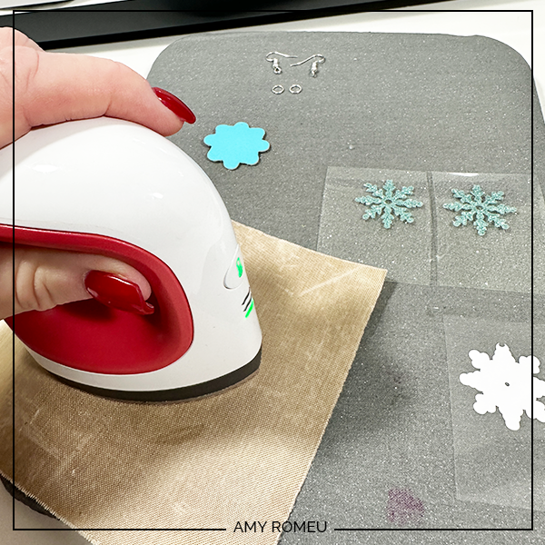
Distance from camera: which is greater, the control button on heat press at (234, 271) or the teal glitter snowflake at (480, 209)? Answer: teal glitter snowflake
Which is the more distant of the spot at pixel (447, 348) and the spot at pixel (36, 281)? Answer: spot at pixel (447, 348)
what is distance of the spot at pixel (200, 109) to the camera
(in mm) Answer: 457
